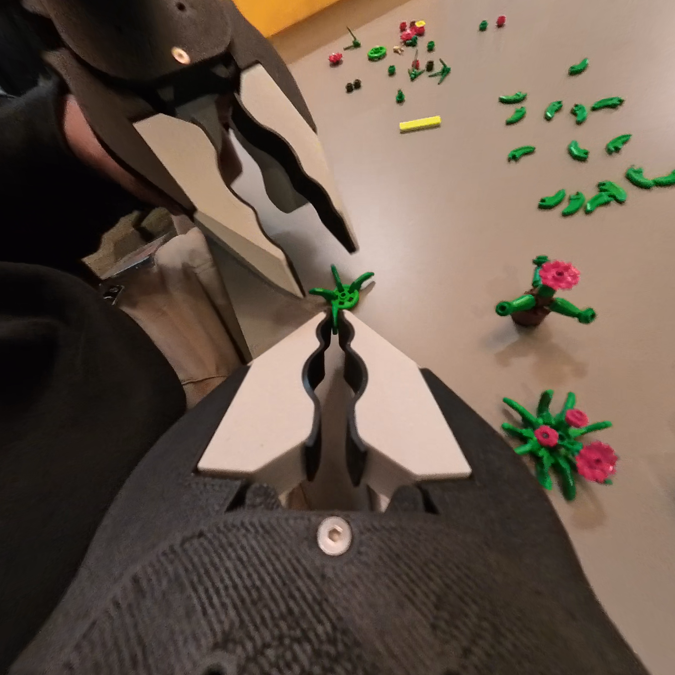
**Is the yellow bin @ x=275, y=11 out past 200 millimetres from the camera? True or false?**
true

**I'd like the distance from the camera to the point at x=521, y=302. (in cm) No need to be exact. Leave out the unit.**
14

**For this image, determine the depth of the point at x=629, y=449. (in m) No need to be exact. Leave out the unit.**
0.13

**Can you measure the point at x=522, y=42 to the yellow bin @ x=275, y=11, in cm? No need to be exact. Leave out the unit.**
28

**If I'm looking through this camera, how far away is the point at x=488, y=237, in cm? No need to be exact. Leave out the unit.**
18

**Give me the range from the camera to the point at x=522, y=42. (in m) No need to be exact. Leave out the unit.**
0.26

